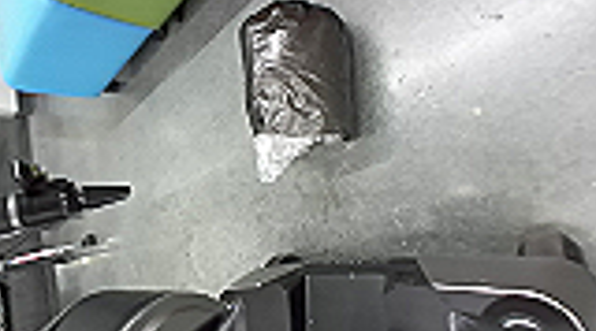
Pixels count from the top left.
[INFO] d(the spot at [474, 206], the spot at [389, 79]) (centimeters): 33.1
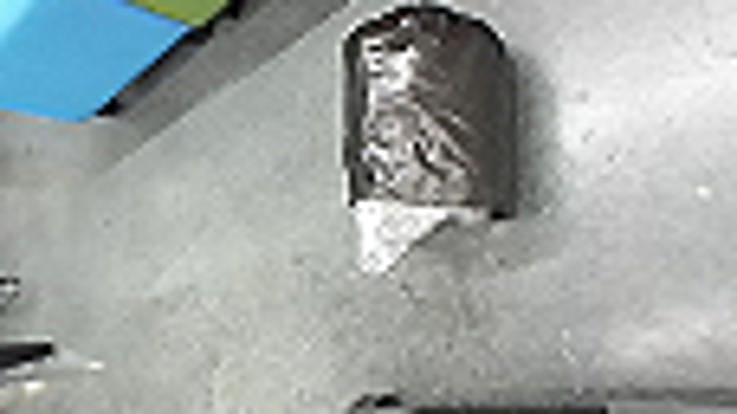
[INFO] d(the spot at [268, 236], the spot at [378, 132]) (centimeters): 54.2
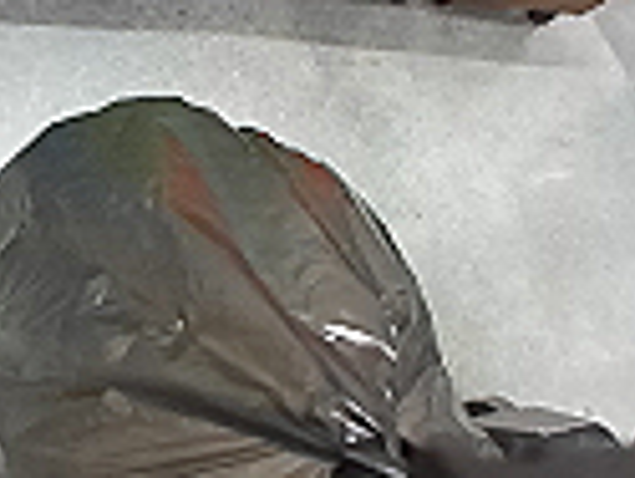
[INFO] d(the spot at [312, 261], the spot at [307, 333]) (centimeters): 3.3
